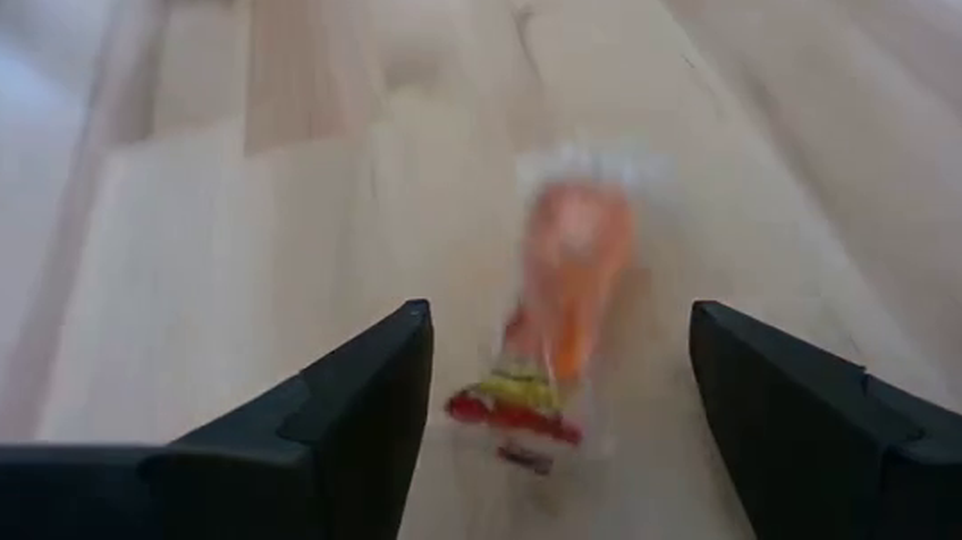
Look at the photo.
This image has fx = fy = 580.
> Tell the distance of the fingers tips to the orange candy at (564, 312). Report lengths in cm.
0.6 cm.
